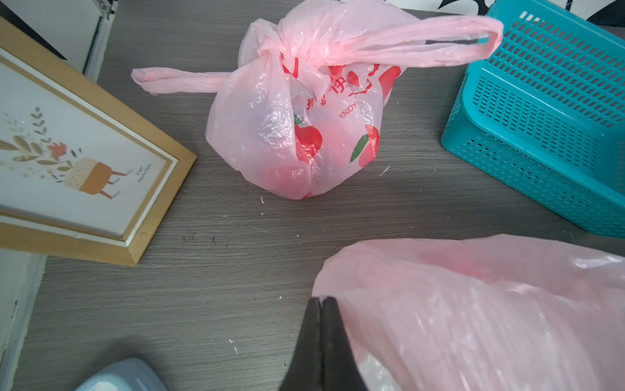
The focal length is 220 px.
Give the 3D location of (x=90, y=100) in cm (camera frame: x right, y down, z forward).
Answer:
(-20.6, -7.5, 19.8)

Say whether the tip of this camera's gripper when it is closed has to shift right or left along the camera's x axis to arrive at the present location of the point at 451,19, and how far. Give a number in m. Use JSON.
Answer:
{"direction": "right", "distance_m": 0.100}

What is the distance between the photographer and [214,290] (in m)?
0.264

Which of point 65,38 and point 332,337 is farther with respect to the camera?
point 65,38

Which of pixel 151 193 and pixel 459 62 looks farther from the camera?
pixel 151 193

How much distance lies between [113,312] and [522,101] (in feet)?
2.283

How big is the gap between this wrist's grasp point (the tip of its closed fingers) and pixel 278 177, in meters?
0.158

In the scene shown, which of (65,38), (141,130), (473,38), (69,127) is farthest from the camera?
(65,38)

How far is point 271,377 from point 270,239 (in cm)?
14.3

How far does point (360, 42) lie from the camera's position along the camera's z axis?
0.197m

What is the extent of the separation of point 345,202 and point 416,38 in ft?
0.636

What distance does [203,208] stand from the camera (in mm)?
289

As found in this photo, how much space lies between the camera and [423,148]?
35.3 cm

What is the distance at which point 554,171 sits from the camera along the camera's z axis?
271mm

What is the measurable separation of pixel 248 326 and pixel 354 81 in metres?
0.285

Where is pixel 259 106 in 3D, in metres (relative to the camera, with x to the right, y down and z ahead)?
(-0.053, -0.072, 0.204)

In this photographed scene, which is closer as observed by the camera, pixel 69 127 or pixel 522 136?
pixel 69 127

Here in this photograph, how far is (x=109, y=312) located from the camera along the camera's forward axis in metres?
0.246

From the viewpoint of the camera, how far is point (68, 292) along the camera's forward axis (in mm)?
247

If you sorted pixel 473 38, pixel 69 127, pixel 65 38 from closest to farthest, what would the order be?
pixel 473 38 < pixel 69 127 < pixel 65 38

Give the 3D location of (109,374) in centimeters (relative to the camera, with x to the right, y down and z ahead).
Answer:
(-19.7, 16.5, 20.7)

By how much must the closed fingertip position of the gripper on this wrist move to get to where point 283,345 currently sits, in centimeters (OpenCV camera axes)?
(-3.9, 12.1, 16.1)

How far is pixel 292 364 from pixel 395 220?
27.9cm

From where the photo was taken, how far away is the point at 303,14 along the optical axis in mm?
202

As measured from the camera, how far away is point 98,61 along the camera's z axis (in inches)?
13.31

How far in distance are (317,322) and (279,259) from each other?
21.4 cm

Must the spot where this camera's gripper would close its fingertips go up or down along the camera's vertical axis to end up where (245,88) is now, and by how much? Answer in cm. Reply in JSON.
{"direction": "up", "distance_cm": 13.9}
